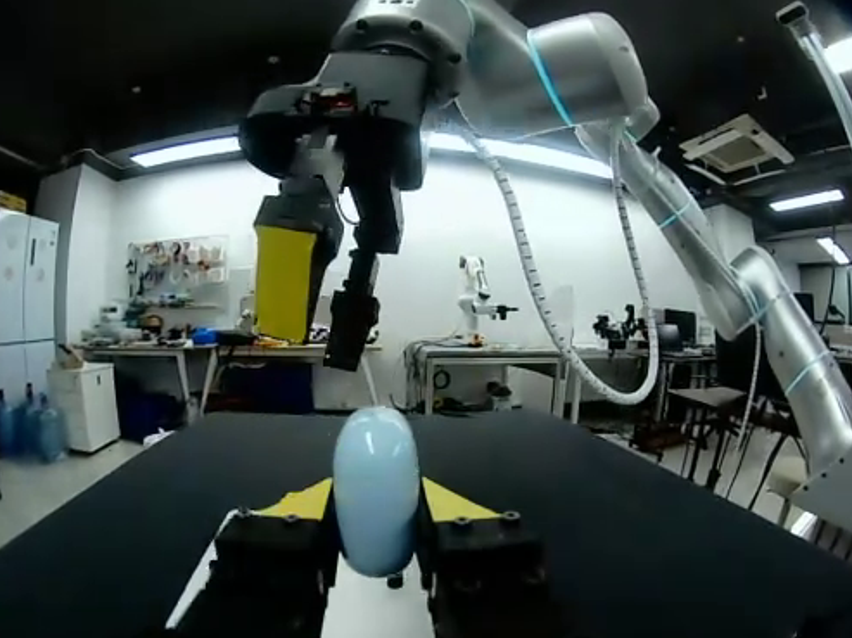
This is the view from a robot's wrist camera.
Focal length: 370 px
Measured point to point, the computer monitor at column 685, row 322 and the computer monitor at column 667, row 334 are 131.2 centimeters apart.
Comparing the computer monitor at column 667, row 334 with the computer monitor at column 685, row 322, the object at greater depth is the computer monitor at column 685, row 322.
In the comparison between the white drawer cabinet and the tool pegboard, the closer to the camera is the white drawer cabinet.
